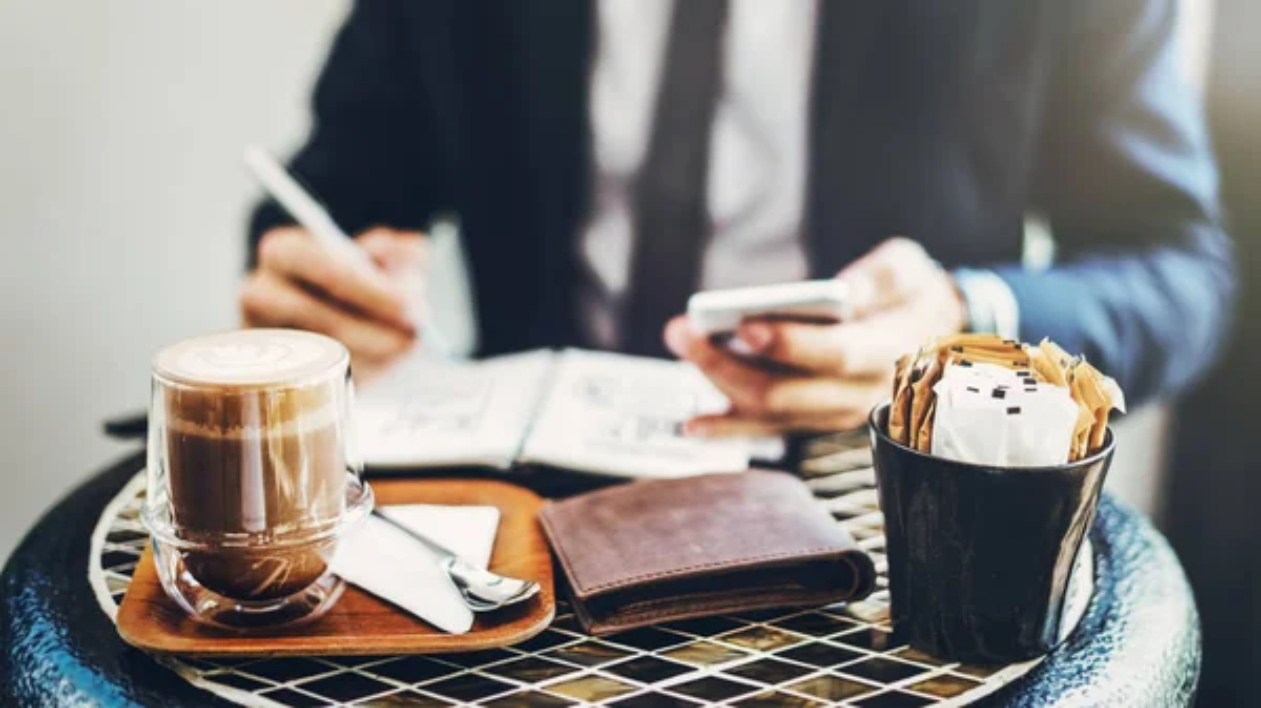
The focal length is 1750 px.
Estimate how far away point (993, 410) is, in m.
0.596
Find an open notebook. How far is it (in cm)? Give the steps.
Pixel: (549, 417)
Opposite edges: (356, 408), (780, 442)
Span in the image = √((780 - 356)² + (442 - 408)²) = 425 px
Physical span ≈ 20.2 cm
Distance = focal length × physical span / span in the image = 1750 × 20.2 / 425 = 83.2 cm
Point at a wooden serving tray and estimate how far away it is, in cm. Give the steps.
Pixel: (358, 606)
Opposite edges: (127, 639), (547, 559)
Span in the image = √((547 - 127)² + (639 - 559)²) = 428 px
Physical span ≈ 15.4 cm
Distance = focal length × physical span / span in the image = 1750 × 15.4 / 428 = 63.0 cm
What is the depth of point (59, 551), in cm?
71.6
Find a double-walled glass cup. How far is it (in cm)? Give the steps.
Pixel: (253, 475)
Opposite edges: (249, 627), (255, 330)
Span in the image = √((255 - 249)² + (627 - 330)²) = 297 px
Physical span ≈ 10.6 cm
Distance = focal length × physical span / span in the image = 1750 × 10.6 / 297 = 62.5 cm
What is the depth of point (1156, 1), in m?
1.070
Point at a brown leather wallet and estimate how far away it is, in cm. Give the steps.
Pixel: (700, 551)
Opposite edges: (557, 551), (856, 547)
Span in the image = √((856 - 557)² + (551 - 547)²) = 299 px
Physical span ≈ 11.3 cm
Distance = focal length × physical span / span in the image = 1750 × 11.3 / 299 = 66.1 cm
